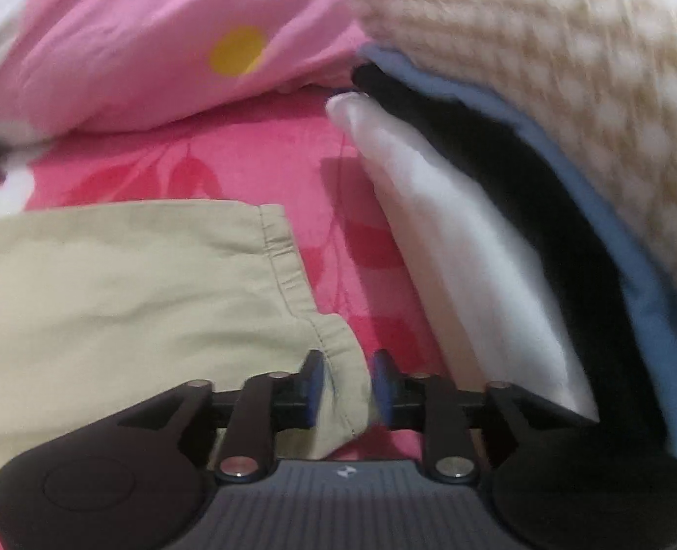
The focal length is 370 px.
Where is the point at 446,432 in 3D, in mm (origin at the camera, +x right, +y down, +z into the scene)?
(22, 33, 69)

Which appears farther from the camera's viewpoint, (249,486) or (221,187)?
(221,187)

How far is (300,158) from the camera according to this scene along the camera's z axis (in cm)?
33.3

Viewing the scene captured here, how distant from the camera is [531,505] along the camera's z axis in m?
0.04

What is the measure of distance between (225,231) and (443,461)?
0.17 meters

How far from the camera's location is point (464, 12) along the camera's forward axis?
0.11 metres

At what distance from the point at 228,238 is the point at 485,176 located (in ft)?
0.45

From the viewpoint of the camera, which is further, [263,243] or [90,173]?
[90,173]

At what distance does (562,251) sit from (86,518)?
126 millimetres

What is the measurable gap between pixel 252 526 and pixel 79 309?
5.95 inches

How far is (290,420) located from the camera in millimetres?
91

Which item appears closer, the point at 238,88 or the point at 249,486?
the point at 249,486

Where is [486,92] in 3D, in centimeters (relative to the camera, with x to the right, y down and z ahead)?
(5.9, -7.3, 12.6)

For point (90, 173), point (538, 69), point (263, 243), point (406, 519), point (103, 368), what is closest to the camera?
point (406, 519)

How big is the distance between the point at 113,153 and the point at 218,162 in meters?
0.10

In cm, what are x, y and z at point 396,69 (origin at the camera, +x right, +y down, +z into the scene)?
(3.1, -11.0, 17.3)

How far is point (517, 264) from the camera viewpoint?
0.353 feet

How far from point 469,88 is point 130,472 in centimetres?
16.7

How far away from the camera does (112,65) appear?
0.21 meters

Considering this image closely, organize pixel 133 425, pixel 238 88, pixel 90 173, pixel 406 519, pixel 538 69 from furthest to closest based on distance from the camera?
pixel 238 88
pixel 90 173
pixel 538 69
pixel 133 425
pixel 406 519

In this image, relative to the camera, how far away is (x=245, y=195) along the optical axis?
0.28 m

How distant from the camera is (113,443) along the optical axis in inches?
2.25

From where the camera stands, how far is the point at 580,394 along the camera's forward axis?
81 millimetres
